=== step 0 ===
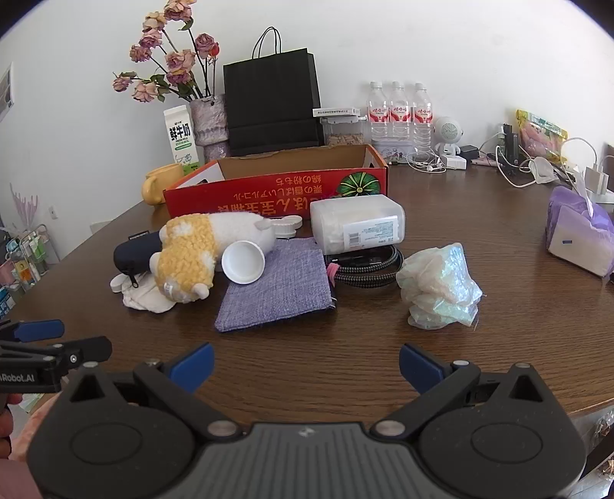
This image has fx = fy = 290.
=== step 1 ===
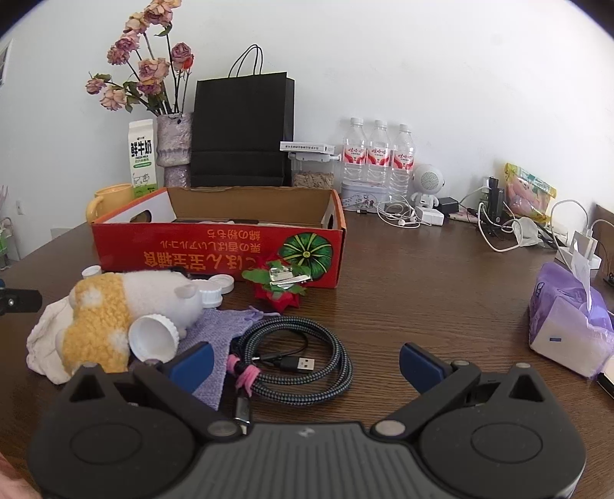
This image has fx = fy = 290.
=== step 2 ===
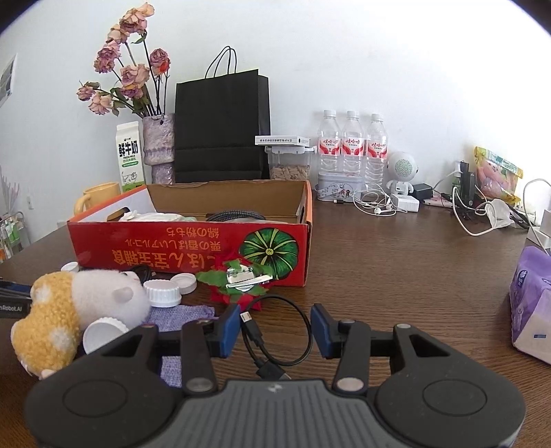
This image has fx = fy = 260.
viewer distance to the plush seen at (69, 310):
15 centimetres.
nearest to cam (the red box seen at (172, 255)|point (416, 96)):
The red box seen at (172, 255).
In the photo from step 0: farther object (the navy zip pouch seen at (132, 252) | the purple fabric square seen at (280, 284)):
The navy zip pouch.
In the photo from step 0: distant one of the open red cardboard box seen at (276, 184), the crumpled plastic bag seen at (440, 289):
The open red cardboard box.
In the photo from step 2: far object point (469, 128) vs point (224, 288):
Point (469, 128).
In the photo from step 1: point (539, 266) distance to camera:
44 centimetres.
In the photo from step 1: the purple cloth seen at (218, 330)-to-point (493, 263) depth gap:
21 centimetres.
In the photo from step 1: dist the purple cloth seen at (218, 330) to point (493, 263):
46 centimetres.
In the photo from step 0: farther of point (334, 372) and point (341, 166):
Point (341, 166).
